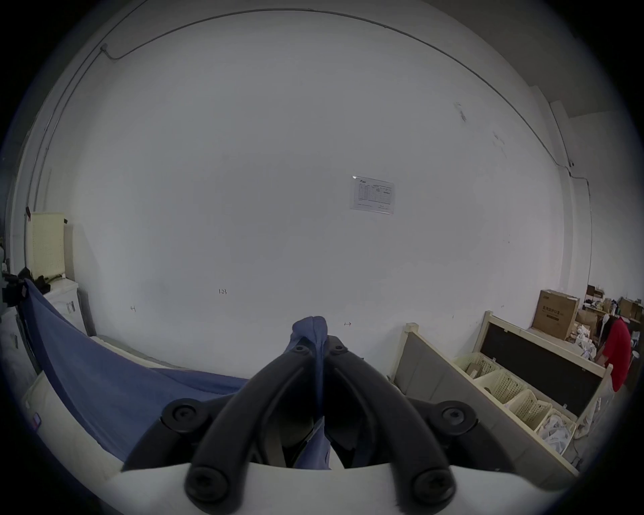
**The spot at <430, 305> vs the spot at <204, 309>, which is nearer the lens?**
spot at <204, 309>

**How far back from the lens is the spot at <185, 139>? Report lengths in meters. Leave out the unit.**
0.661

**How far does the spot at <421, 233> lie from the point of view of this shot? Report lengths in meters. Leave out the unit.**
0.903

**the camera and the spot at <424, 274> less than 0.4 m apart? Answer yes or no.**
No.

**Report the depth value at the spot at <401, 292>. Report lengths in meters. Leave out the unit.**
0.922

